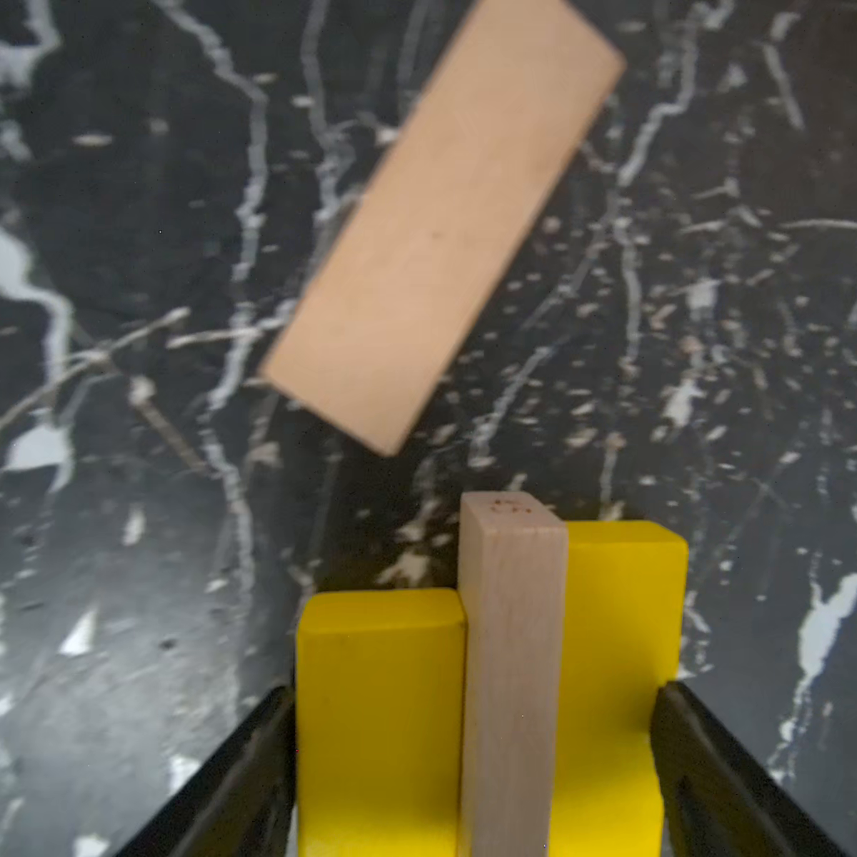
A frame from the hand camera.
Question: Are the gripper fingertips closer than 20 centimeters to the tan plank seen at 526,73?
Answer: yep

